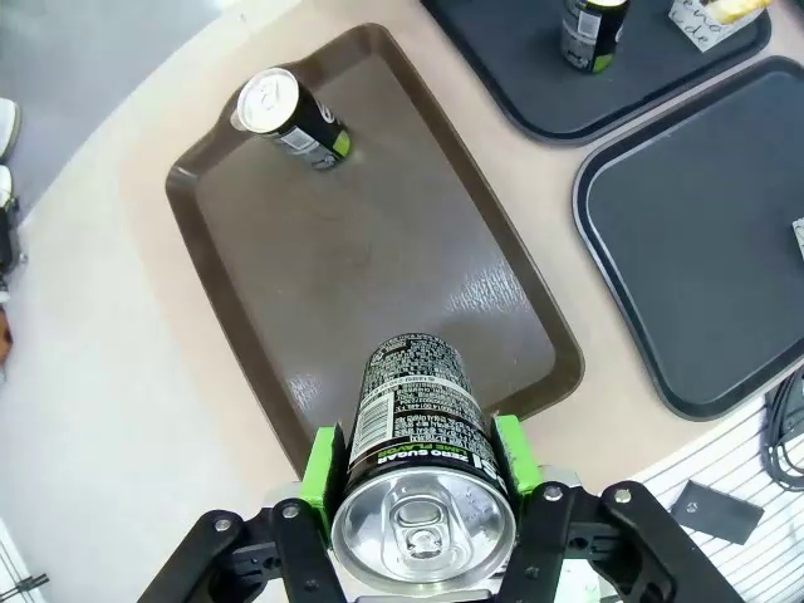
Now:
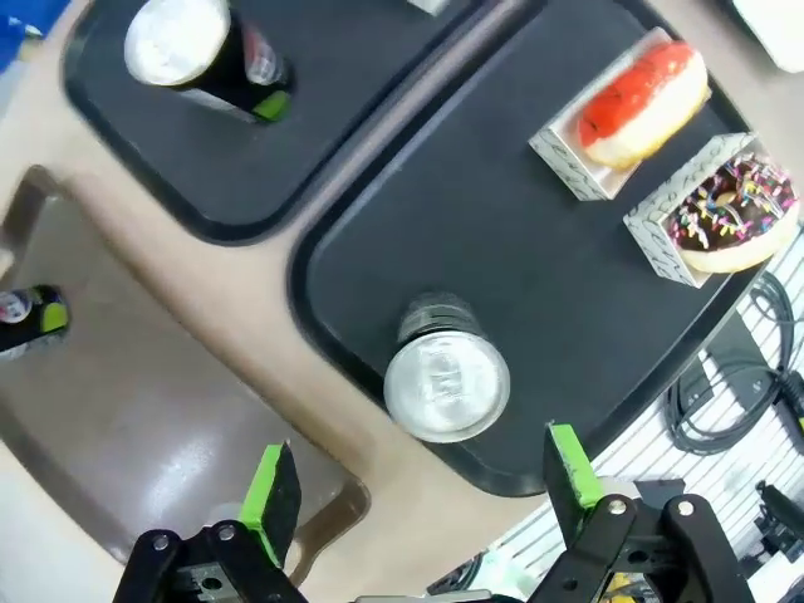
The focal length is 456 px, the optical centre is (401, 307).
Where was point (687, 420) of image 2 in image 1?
[782, 445]
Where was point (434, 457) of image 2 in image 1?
[634, 363]
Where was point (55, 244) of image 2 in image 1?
[362, 94]
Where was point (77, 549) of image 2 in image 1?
[203, 391]
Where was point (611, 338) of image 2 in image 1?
[773, 306]
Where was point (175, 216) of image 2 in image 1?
[496, 107]
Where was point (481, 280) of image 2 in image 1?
[704, 230]
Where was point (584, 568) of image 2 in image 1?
on the gripper
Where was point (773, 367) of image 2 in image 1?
out of view
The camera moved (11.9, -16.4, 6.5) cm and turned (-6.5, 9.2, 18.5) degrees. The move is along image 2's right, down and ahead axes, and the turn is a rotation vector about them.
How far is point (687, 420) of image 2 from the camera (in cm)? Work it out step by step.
Match in image 1: (782, 445)
Lens distortion: too large to triangulate
Depth by eye ~ 45.8 cm
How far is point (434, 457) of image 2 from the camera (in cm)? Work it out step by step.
Match in image 1: (634, 363)
Lens distortion: too large to triangulate
Depth by eye ~ 32.9 cm
